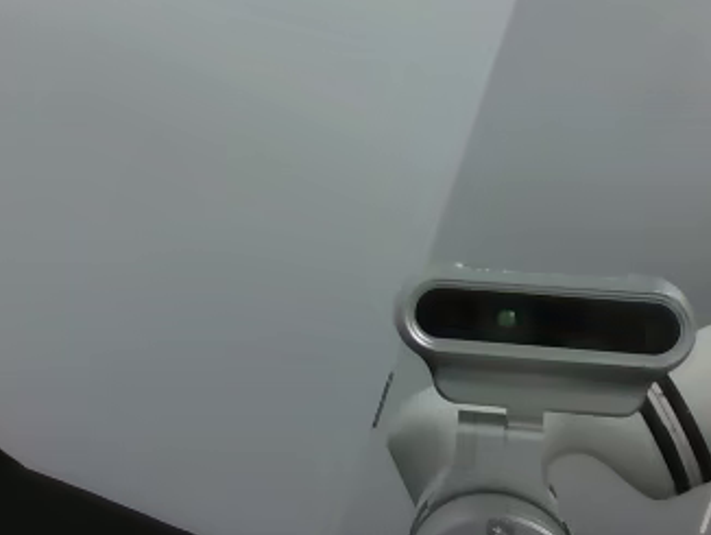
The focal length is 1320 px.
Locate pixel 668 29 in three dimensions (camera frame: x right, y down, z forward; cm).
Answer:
(24.4, -18.8, 107.5)

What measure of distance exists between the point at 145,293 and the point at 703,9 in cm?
49.9

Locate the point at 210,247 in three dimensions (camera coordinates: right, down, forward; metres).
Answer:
(-0.101, -0.013, 0.925)

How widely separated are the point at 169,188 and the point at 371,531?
0.943 ft

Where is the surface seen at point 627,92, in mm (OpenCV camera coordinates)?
(212, -138, 1072)

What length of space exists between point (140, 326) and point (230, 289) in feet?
0.223

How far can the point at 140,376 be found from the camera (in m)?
0.932

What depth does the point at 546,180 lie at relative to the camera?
1.062m

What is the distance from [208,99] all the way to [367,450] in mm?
275

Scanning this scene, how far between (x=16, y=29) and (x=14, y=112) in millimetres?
57

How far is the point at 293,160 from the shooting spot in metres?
0.926

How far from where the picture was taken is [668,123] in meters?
1.082

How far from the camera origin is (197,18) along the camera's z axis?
90.0 cm

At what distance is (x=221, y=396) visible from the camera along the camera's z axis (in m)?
0.945

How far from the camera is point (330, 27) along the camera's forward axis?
915 millimetres

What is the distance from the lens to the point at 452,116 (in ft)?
3.111

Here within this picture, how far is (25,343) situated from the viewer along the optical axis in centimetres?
91.7

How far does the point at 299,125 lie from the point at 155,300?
6.25 inches
